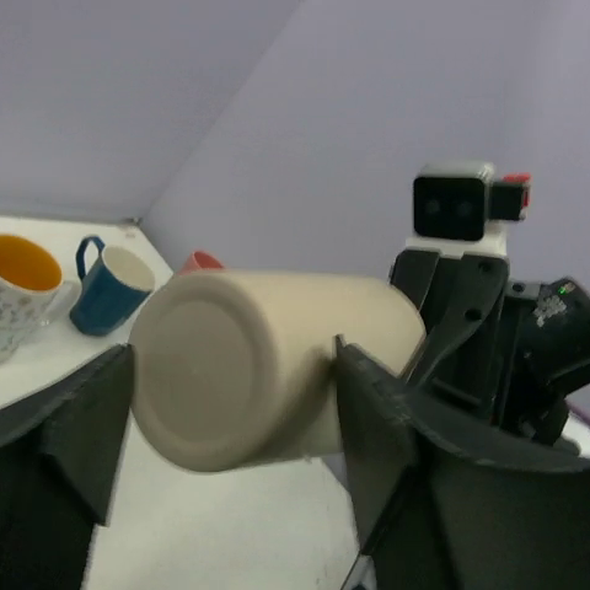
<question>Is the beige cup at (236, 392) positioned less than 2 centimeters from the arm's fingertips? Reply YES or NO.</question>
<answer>YES</answer>
